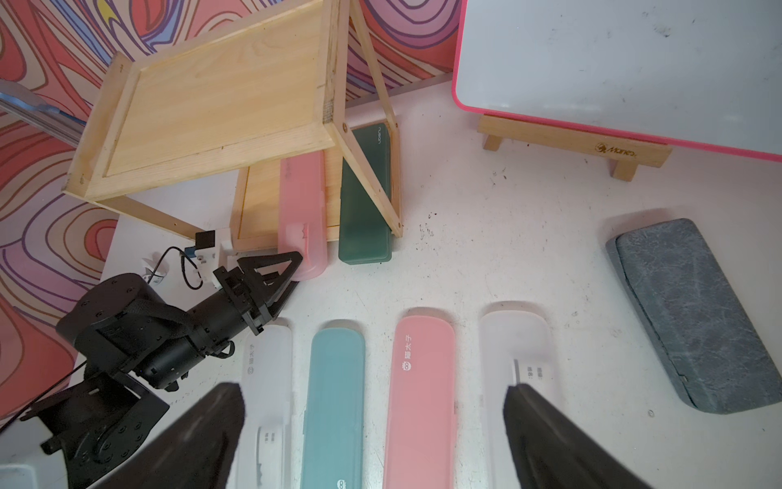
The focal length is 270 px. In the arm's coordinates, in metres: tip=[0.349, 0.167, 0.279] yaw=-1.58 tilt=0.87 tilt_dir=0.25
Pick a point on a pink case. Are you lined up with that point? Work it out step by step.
Pink case: at (422, 415)
Spot straight below the gripper: (441, 370)
Gap right in the image: about -0.025 m
Gap up in the image: about -0.044 m
Image right, in the arm's axes = (cos(yaw), sin(yaw)) = (cos(-1.58), sin(-1.58)) = (-0.009, -1.000)
Image up, in the arm's axes = (-sin(yaw), cos(yaw)) = (1.000, -0.009)
Move = gap right * image right + gap up * image up = -0.025 * (-0.009, -1.000) + (-0.044) * (1.000, -0.009) = (-0.044, 0.025) m
New position = tip + move = (0.349, 0.167) + (-0.044, 0.025) = (0.305, 0.192) m
Distance to move = sqrt((-0.044)^2 + 0.025^2) = 0.051 m
Lined up (within 0.02 m)? 0.051 >= 0.02, so no
